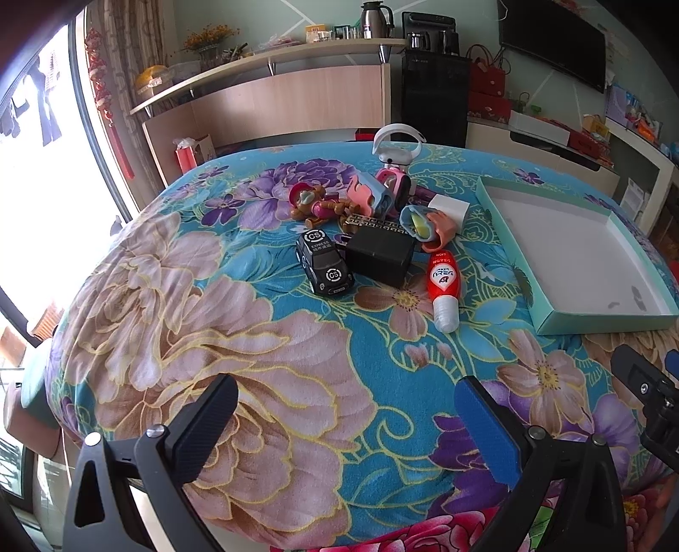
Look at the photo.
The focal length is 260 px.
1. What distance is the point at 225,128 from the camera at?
128.8 cm.
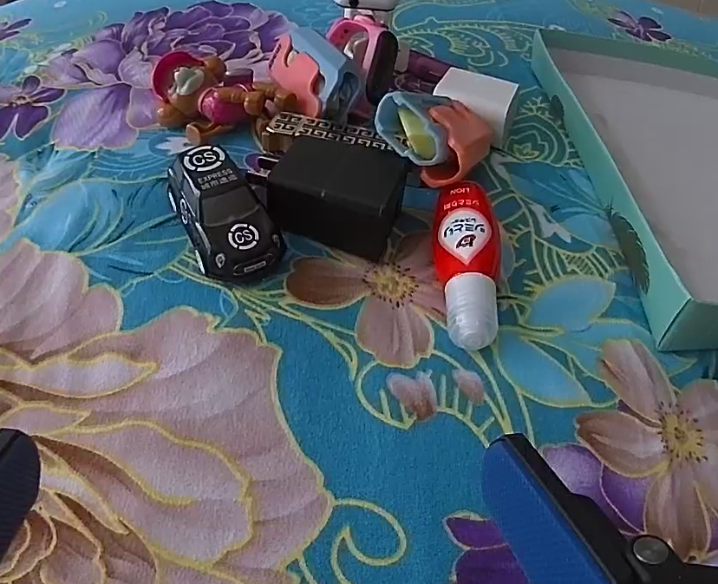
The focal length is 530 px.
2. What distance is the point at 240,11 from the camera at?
38.4 cm.
